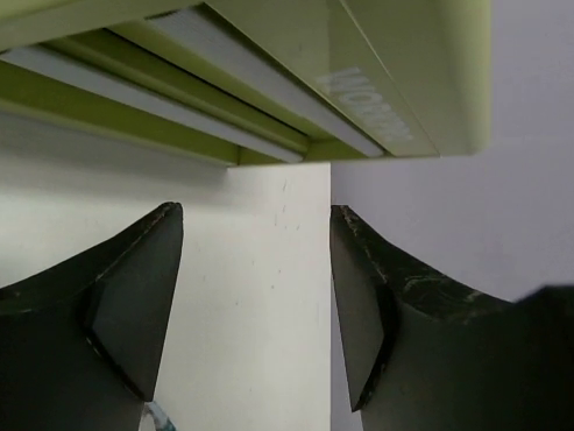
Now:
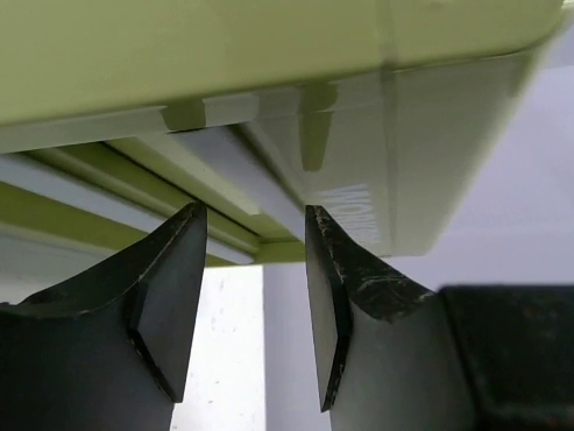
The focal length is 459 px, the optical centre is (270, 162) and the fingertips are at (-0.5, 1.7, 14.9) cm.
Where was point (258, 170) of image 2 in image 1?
[253, 57]
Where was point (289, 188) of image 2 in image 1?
[292, 76]
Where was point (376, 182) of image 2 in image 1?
[366, 65]
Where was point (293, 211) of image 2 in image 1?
[318, 107]
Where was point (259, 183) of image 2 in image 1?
[263, 72]
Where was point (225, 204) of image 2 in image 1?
[260, 101]
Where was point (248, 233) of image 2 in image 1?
[295, 132]
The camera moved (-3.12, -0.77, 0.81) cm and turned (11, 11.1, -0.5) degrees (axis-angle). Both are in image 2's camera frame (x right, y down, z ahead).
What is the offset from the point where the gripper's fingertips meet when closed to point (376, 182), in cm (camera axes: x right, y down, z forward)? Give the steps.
Match in image 1: (366, 65)
Lens distortion: small
Without the rotation = (366, 65) rotated by (-11, -11.1, 0.5) degrees = (275, 156)
Shift in x = 275 - 376 = -101 px
Pixels from centre = 275 - 270 = 5 px
Depth = (focal length * move right - pixels from centre * move ahead) / shift = (459 * (-3.12) - 5 * 0.81) / (-101) = (-1432.08 - 4.05) / (-101) = -1436.13 / (-101) = 14.2 cm
Right of the camera = (x - centre x) * depth / focal length = (376 - 270) * 14.2 / 459 = 3.3 cm
Down from the camera = (y - centre y) * depth / focal length = (182 - 162) * 14.2 / 459 = 0.6 cm
From the fingertips = (right, down, depth) - fingertips = (3.3, 0.6, 14.2) - (-0.5, 1.7, 14.9) = (3.8, -1.1, -0.7) cm
Between the fingers? maybe
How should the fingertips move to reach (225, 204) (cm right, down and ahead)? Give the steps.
Match in image 1: (260, 101)
Lens distortion: small
Without the rotation = (260, 101) rotated by (-11, -11.1, 0.5) degrees = (170, 189)
Shift in x = 170 - 225 = -55 px
Pixels from centre = 170 - 270 = -100 px
Depth = (focal length * move right - pixels from centre * move ahead) / shift = (459 * (-3.12) - (-100) * 0.81) / (-55) = (-1432.08 - (-81)) / (-55) = -1351.08 / (-55) = 24.6 cm
Right of the camera = (x - centre x) * depth / focal length = (225 - 270) * 24.6 / 459 = -2.4 cm
Down from the camera = (y - centre y) * depth / focal length = (204 - 162) * 24.6 / 459 = 2.3 cm
From the fingertips = (right, down, depth) - fingertips = (-2.4, 2.3, 24.6) - (-0.5, 1.7, 14.9) = (-1.9, 0.6, 9.7) cm
Between the fingers? no
